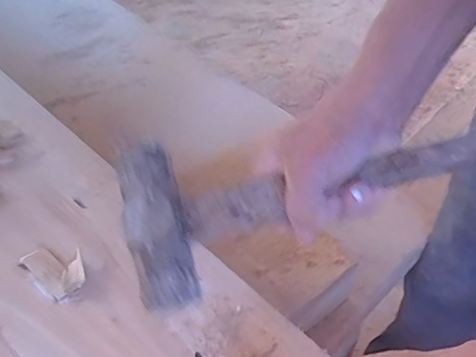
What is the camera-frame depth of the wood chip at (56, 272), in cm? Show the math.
Opposite edges: (18, 266), (84, 266)
Real size across the line of sight ≈ 5.9 cm
Apparent size = 84 − 18 = 66 px
Focal length ≈ 500 px
Depth = focal length × real size / apparent size = 500 × 5.9 / 66 = 44.7 cm
